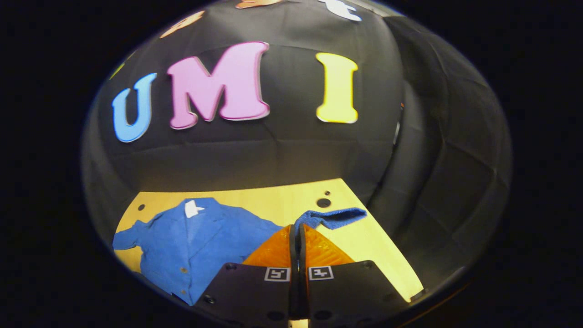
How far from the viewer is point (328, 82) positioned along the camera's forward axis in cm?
37.4

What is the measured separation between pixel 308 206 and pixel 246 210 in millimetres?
213

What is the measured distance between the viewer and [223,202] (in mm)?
494

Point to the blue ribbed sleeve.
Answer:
(330, 218)

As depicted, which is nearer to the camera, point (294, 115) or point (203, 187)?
point (294, 115)

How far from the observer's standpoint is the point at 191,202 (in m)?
0.469

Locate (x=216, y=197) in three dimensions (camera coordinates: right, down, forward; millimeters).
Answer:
(-316, 140, 523)

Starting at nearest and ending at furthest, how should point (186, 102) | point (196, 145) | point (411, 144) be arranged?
point (186, 102), point (196, 145), point (411, 144)

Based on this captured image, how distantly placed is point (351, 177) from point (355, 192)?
0.128m

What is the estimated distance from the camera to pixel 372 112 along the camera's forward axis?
0.461m

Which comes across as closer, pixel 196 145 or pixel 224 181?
pixel 196 145

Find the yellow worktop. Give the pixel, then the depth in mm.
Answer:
[282, 200], 520 mm

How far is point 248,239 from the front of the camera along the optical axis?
33.0 centimetres

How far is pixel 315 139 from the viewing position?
0.496m

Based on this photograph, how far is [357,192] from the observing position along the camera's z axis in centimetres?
69.7

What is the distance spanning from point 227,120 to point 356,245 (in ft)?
1.816

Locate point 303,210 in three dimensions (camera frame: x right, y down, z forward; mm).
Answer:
(33, 161, 467)

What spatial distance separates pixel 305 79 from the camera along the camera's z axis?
0.362 meters

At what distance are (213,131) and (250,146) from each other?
144 mm
